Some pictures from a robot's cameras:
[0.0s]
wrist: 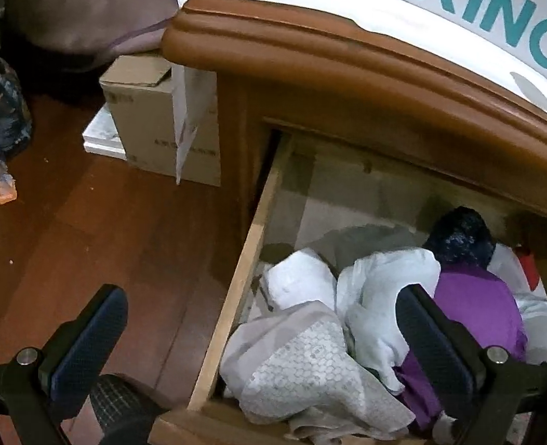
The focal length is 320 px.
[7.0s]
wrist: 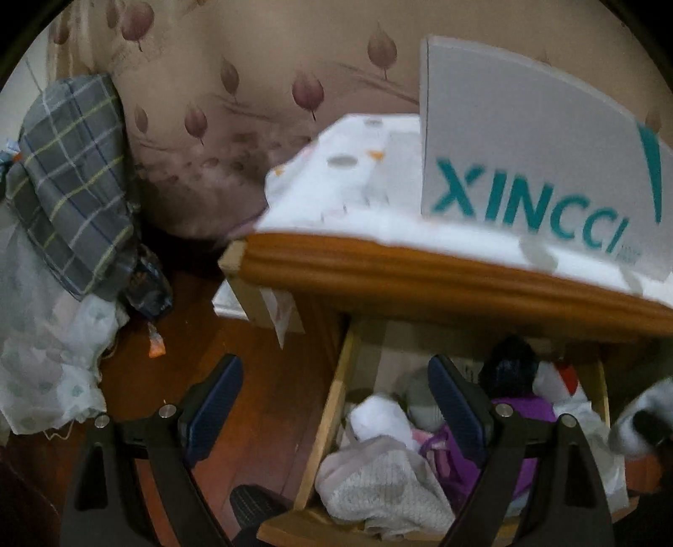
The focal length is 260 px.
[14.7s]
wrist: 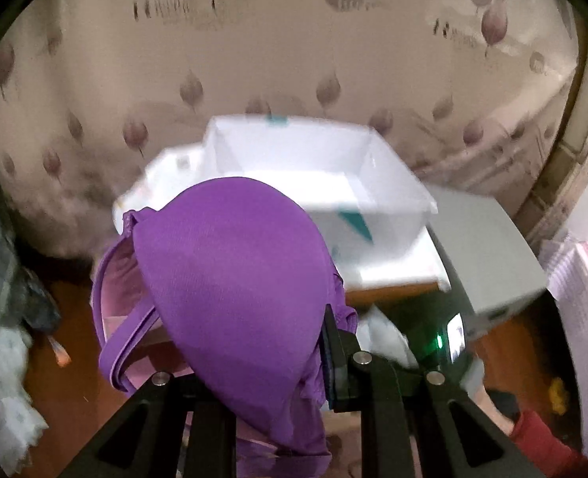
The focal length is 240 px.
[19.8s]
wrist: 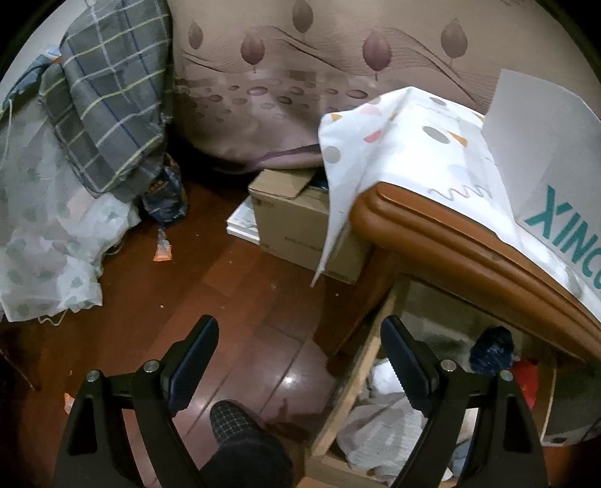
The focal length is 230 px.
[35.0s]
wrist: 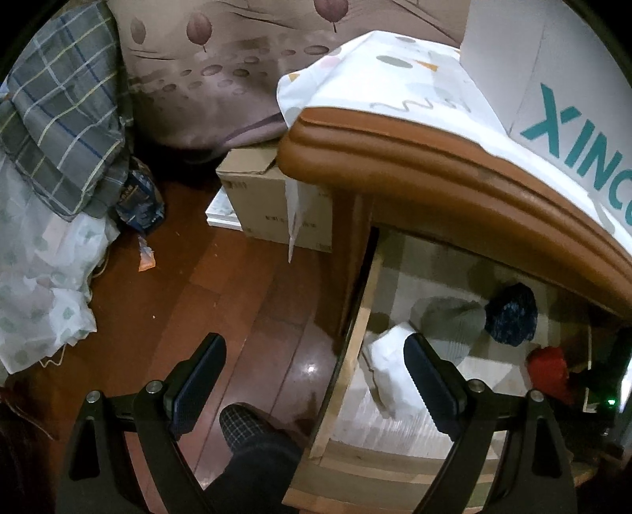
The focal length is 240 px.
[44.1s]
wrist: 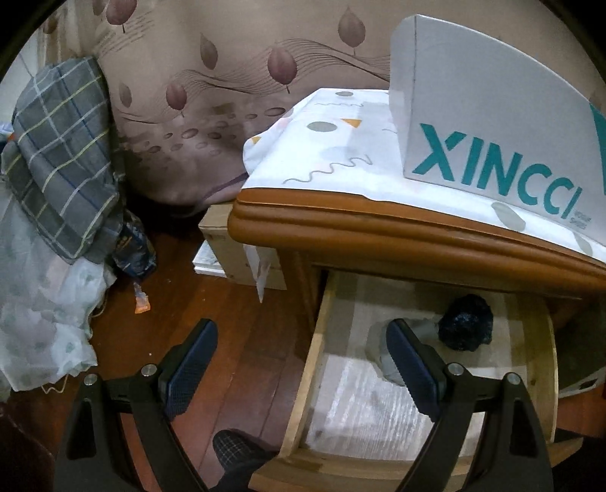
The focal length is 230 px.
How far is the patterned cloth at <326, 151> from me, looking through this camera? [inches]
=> 6.8 inches, roughly.
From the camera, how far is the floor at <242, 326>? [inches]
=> It's roughly 23.8 inches from the lens.
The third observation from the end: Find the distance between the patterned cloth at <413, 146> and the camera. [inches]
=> It's 6.1 inches away.
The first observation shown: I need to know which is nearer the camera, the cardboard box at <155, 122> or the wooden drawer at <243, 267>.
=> Should be the wooden drawer.
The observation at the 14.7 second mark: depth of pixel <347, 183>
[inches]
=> Depth: 18.8 inches.
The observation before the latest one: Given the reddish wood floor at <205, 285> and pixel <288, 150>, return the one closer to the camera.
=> Going with pixel <288, 150>.
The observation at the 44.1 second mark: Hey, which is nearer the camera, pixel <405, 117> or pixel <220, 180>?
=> Closer: pixel <405, 117>
